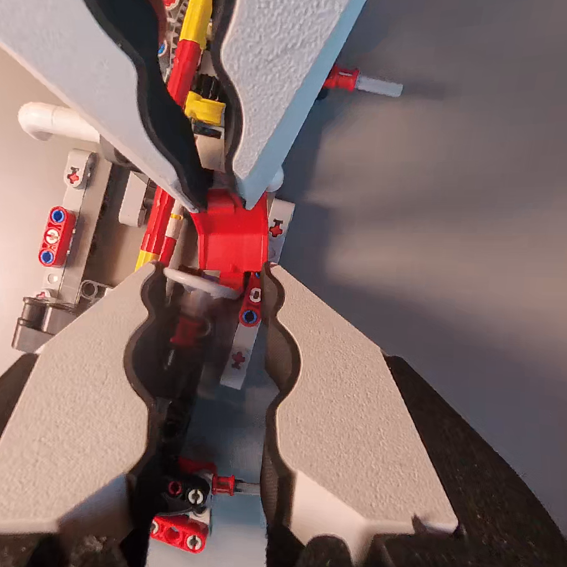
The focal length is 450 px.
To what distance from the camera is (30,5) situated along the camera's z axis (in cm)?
6.5

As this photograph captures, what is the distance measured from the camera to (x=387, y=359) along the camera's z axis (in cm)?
9.8

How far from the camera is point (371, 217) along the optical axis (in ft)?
0.589

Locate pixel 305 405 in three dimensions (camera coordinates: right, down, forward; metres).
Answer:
(0.003, 0.023, 0.083)

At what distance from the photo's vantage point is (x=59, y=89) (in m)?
0.077

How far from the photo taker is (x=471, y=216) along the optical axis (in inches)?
7.08

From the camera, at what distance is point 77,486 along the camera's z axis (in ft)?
0.202

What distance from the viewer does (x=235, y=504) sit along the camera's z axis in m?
0.174

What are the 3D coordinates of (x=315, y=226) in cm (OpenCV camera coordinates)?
(1.0, -2.1, 17.9)

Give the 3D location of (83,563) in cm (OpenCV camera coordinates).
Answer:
(-2.6, 3.6, 5.2)

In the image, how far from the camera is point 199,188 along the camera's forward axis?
11.1cm

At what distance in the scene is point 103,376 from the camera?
0.272 ft
